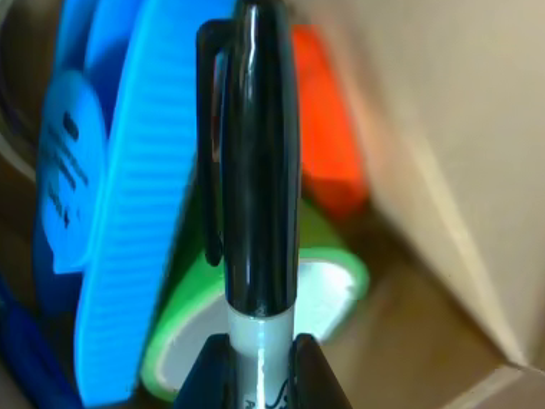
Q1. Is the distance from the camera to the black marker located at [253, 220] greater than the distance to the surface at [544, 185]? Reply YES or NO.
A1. NO

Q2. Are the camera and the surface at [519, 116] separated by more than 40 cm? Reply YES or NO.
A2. NO

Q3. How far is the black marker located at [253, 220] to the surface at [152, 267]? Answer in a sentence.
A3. Going straight from the black marker located at [253, 220] to the surface at [152, 267] covers 7.1 cm.

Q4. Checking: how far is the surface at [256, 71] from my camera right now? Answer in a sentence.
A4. From where the picture was taken, the surface at [256, 71] is about 7.0 cm away.

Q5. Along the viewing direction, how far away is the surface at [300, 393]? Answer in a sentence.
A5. The surface at [300, 393] appears at a camera distance of 7.0 cm.

